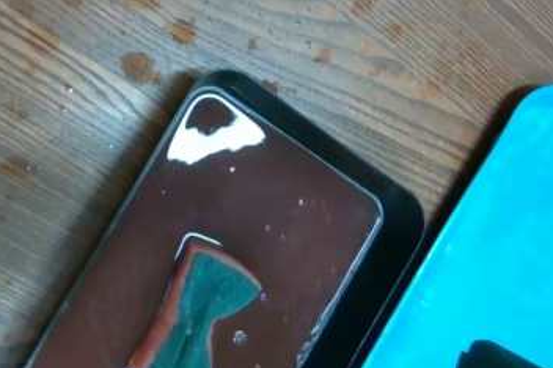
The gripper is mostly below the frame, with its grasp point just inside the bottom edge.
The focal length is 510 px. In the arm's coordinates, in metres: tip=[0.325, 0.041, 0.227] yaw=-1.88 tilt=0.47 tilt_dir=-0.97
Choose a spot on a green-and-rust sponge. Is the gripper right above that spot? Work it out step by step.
Green-and-rust sponge: pixel (212, 288)
Spot straight below the gripper: (98, 202)
Gap right in the picture ≈ 0.068 m
Gap up in the picture ≈ -0.054 m
Picture right, in the arm's axes = (cos(yaw), sin(yaw)) = (cos(-1.88), sin(-1.88)) = (-0.304, -0.953)
Picture up, in the arm's axes = (-sin(yaw), cos(yaw)) = (0.953, -0.304)
Move = gap right × picture right + gap up × picture up = 0.068 × (-0.304, -0.953) + (-0.054) × (0.953, -0.304) = (-0.072, -0.048) m
Goal = tip + move = (0.325, 0.041) + (-0.072, -0.048) = (0.253, -0.007) m
Distance to move = √((-0.072)² + (-0.048)²) = 0.087 m
Lined up (within 0.02 m)? 0.087 ≥ 0.02, so no
